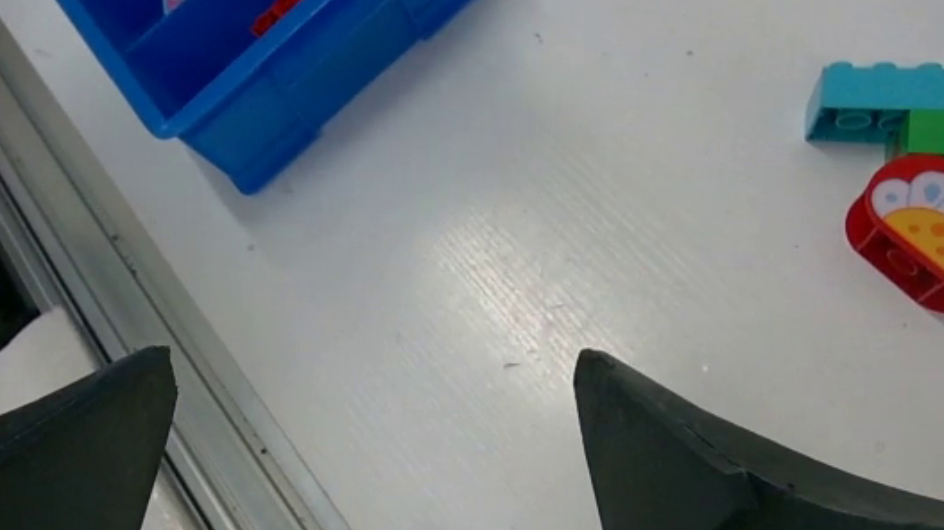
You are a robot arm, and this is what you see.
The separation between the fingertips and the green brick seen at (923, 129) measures 26.1 cm.
